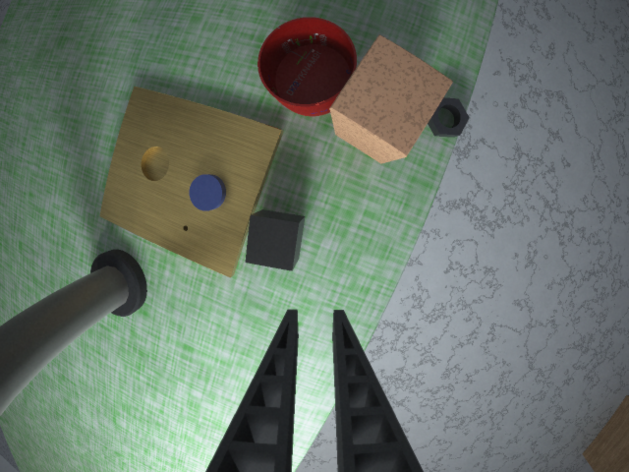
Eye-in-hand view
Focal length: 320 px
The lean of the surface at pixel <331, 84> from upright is 90 degrees.
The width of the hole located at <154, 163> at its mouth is 0.040 meters.
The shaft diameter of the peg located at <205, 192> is 0.039 meters.
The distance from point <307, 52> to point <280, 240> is 0.202 meters.
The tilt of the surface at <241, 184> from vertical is 90 degrees.
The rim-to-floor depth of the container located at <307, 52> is 0.059 meters.
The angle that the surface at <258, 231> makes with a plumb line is 90 degrees.
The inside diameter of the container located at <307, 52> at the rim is 0.085 meters.
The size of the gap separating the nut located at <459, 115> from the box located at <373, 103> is 0.014 meters.
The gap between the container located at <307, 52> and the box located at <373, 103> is 0.009 meters.
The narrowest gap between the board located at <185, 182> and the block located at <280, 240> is 0.007 meters.
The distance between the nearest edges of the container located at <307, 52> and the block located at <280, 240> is 0.104 meters.
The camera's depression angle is 78 degrees.
